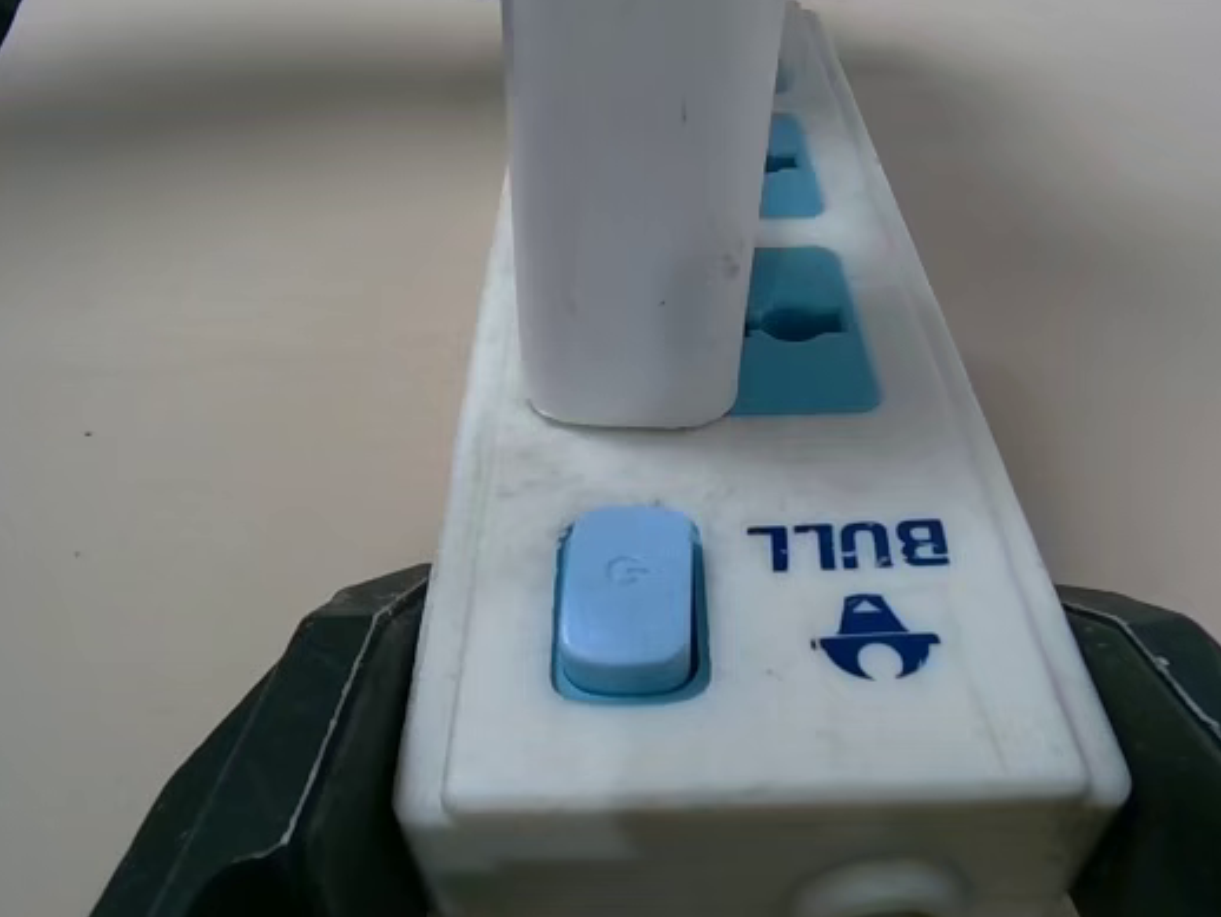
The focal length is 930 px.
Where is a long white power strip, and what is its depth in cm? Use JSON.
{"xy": [755, 698], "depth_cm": 7.0}
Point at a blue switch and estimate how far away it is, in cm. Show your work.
Position in the image: (625, 623)
Endpoints: (559, 602), (691, 602)
Apparent size = 691 - 559 = 132 px
Actual size: about 1.0 cm
Distance = focal length * actual size / apparent size = 930 * 1.0 / 132 = 7.0 cm
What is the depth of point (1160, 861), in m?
0.07
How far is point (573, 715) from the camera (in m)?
0.07
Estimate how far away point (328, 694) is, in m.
0.07
